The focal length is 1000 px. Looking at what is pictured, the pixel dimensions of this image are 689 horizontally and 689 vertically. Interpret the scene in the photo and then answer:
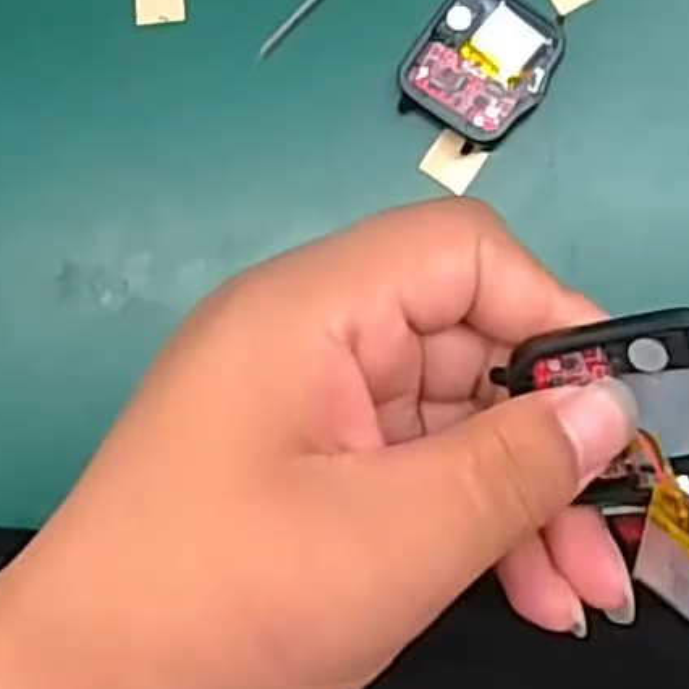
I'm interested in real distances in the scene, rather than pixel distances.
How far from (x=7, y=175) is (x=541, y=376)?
189 millimetres

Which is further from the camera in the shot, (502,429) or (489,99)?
(489,99)

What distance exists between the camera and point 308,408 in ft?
0.596

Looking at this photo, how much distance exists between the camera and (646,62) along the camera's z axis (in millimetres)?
286

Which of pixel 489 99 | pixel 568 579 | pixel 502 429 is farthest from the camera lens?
pixel 489 99

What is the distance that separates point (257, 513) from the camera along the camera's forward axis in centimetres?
17.1

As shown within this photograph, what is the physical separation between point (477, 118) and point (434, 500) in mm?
144

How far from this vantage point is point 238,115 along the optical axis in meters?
0.301

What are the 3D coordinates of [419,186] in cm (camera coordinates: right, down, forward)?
(2.3, -4.7, 29.5)

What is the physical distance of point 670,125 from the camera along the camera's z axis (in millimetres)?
286

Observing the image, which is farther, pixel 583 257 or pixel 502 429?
pixel 583 257

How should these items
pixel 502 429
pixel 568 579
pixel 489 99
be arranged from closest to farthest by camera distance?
1. pixel 502 429
2. pixel 568 579
3. pixel 489 99

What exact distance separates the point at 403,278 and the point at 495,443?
3.4cm

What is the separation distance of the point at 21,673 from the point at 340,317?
0.272ft

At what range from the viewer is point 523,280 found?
0.643 feet

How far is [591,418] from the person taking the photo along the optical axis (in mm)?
195

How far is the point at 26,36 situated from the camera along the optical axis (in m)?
0.309

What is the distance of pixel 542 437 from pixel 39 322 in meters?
0.178

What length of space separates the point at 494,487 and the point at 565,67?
0.157 metres

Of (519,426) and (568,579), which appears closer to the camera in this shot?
(519,426)

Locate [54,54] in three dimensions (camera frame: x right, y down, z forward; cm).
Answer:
(-9.2, -9.2, 30.8)

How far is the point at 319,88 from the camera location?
296 millimetres

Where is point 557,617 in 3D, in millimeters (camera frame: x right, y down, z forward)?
(41, 51, 206)
